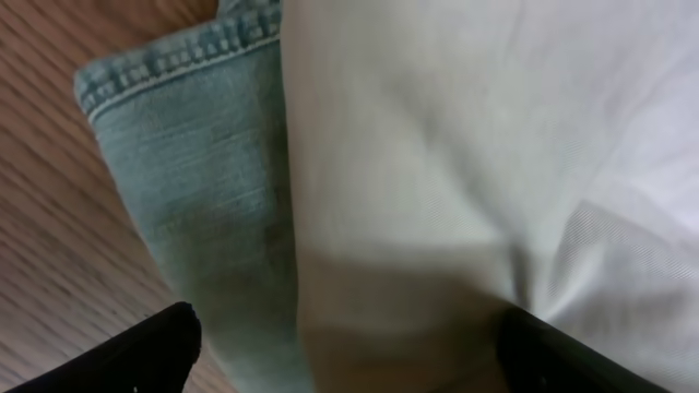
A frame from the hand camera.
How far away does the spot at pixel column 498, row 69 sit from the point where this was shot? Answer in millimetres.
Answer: 111 mm
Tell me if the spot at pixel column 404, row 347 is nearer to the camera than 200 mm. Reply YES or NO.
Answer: YES
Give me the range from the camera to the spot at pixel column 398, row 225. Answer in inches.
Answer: 4.1 in
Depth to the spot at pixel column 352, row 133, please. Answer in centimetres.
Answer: 10.1 cm
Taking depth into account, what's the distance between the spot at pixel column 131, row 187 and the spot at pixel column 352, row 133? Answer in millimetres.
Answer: 65 mm
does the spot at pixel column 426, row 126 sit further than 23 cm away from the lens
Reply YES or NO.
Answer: NO
